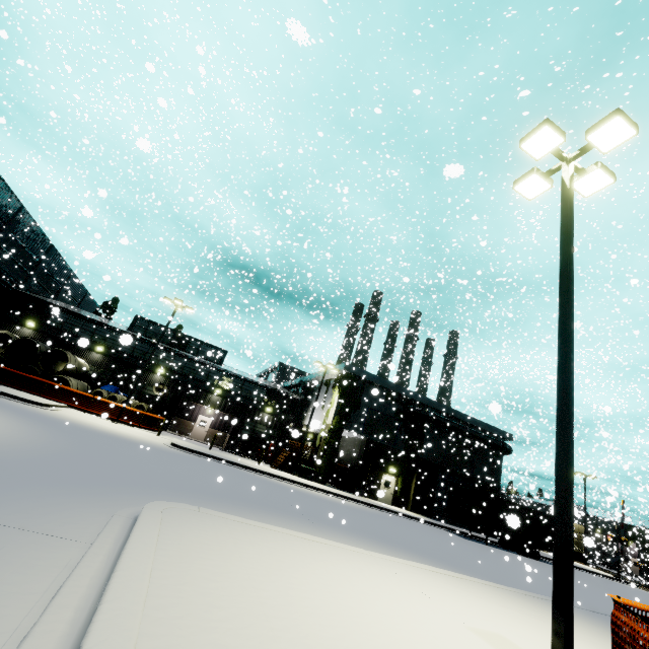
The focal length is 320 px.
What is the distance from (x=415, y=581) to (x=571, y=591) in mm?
3289

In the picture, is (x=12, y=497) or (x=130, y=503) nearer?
(x=12, y=497)

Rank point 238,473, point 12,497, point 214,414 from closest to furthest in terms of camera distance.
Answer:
point 12,497
point 238,473
point 214,414

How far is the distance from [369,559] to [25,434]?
10922 mm

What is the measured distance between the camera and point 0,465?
644 cm

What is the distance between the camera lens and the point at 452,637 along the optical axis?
456 cm

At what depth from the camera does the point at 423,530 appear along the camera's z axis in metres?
20.2

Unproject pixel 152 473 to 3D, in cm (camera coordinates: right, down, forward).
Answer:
(-564, 488, 1066)

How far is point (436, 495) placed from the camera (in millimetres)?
32406

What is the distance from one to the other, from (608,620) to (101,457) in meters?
16.2

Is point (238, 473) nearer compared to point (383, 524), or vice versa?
point (383, 524)

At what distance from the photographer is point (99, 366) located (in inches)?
1243

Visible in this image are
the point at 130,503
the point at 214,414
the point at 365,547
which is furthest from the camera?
the point at 214,414

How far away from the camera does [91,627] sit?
248cm

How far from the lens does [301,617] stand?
3.73 metres

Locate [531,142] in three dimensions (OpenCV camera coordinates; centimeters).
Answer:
(486, -427, 761)

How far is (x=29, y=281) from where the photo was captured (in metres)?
36.9

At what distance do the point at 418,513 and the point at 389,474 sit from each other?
4.69 m

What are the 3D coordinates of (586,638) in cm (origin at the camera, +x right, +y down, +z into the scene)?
(551, 660, 682)

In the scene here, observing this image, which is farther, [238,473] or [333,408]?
[333,408]

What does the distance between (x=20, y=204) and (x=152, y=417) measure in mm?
24634

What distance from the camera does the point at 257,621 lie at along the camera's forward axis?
3.33 meters

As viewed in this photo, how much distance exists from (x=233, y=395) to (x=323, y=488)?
15729 millimetres
